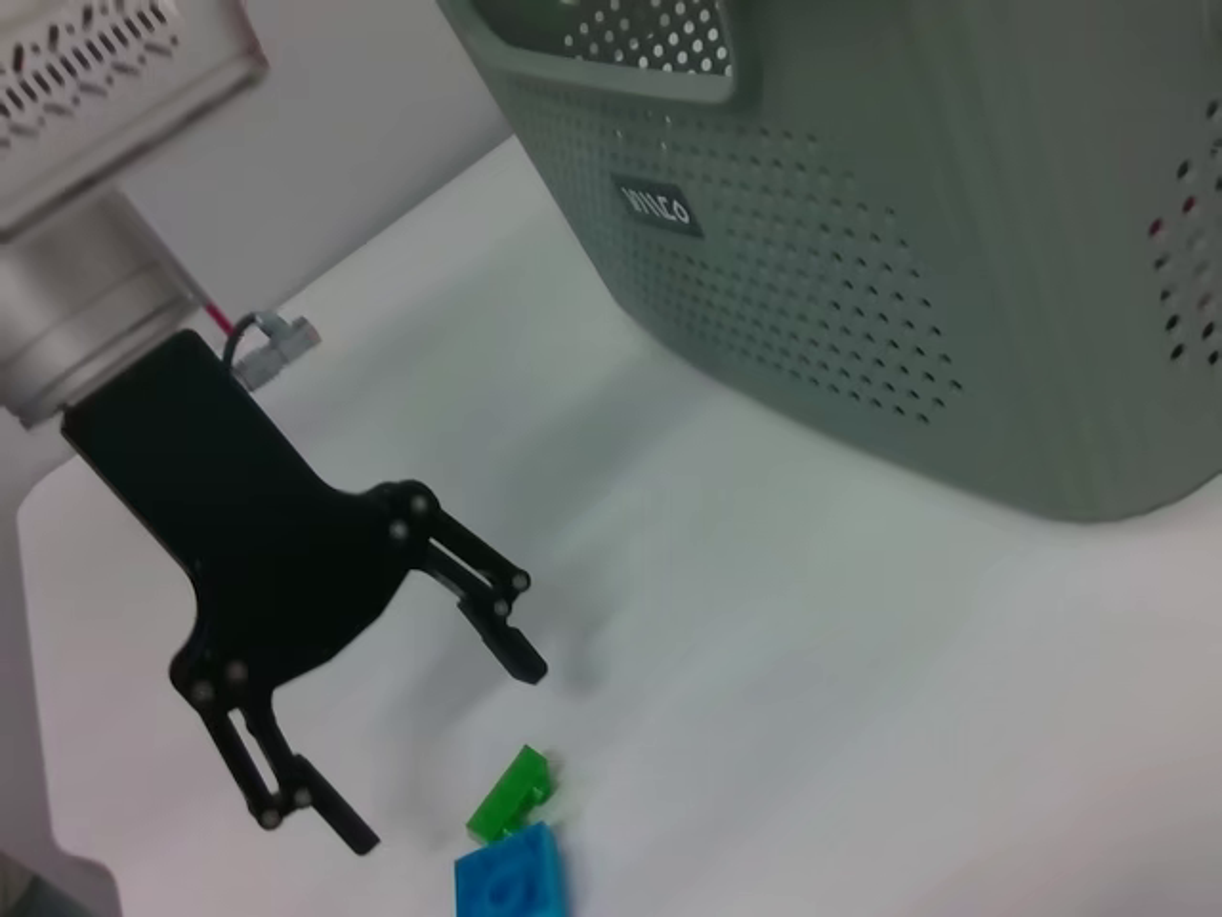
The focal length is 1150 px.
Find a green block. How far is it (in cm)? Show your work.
Position in the image: (510, 791)
Endpoints: (482, 844), (546, 758)
Span in pixels = √((546 − 482)² + (844 − 758)²) = 107 px
Actual span ≈ 3.3 cm
Distance = focal length × actual span / span in pixels = 1150 × 3.3 / 107 = 35.5 cm
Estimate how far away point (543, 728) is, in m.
0.41
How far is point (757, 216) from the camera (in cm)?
36.5
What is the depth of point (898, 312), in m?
0.34
